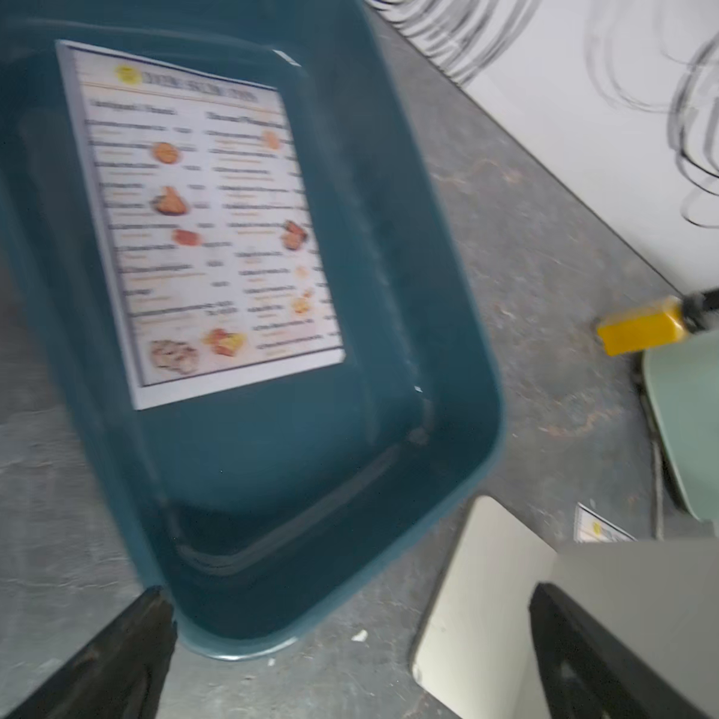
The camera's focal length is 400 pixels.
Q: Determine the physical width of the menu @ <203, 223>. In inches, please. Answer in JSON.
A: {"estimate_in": 6}
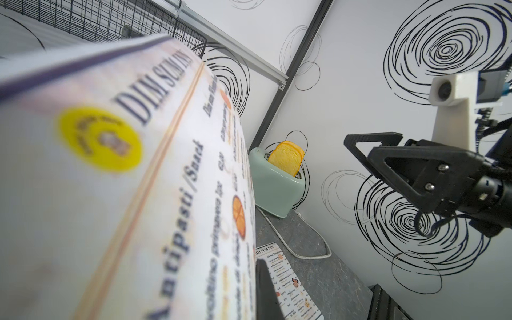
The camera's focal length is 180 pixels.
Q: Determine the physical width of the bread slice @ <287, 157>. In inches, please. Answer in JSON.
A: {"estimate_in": 4}
